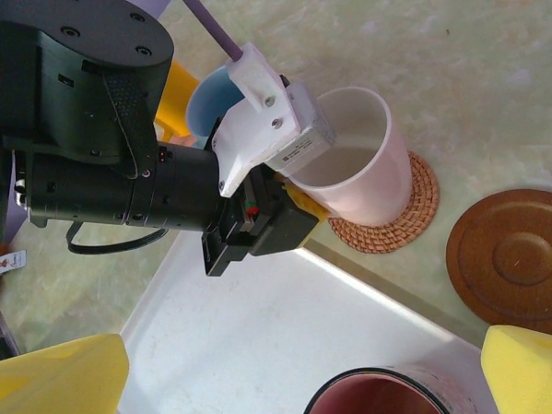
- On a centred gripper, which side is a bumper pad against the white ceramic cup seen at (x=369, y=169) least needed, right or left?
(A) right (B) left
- B
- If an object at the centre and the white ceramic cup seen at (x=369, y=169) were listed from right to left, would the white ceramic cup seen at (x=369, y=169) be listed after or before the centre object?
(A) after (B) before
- B
